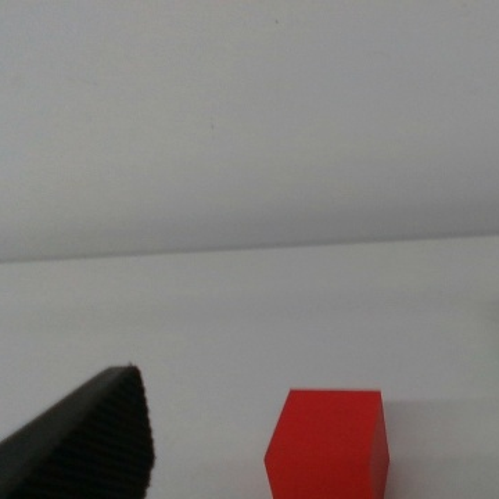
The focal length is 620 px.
The axial distance from the jaws to the red cube is 13 cm.
To point right at the red cube, I need to shift 2 cm left and 11 cm down.
